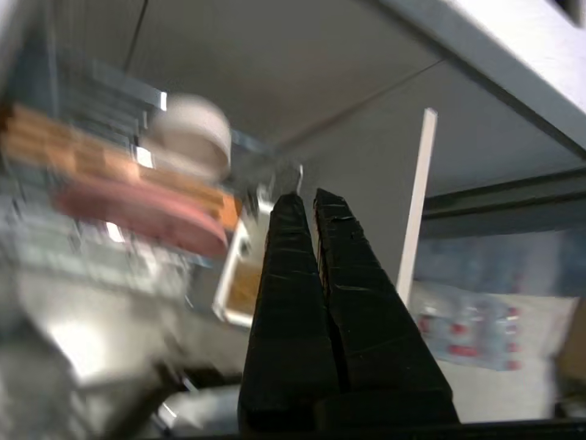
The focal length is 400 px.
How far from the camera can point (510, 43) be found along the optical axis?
0.397m

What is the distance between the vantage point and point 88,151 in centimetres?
44.9

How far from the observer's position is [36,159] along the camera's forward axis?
43.4 cm

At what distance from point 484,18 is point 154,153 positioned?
0.399 meters

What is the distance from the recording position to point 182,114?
0.493 metres

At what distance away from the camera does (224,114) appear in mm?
676

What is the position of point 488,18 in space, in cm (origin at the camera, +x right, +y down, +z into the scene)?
(18.6, -19.2, 38.6)

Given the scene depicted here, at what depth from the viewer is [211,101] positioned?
64.3 cm

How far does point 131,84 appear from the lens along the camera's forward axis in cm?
61.3

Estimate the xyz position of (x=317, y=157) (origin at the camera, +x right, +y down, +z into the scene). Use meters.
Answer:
(0.038, -0.102, 0.655)

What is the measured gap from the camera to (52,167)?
17.09 inches
